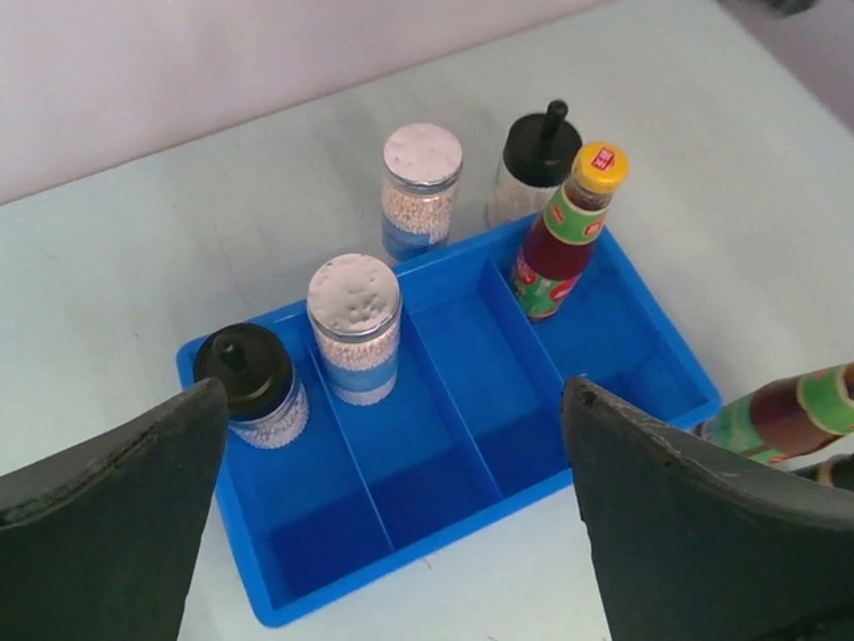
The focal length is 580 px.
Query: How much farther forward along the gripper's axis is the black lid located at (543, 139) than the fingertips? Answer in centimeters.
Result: 32.7
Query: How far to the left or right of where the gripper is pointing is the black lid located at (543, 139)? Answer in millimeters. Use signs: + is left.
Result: -120
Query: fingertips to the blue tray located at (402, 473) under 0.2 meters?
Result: No
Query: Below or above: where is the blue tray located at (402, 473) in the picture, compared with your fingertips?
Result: Below
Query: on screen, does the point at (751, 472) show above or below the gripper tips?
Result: Below
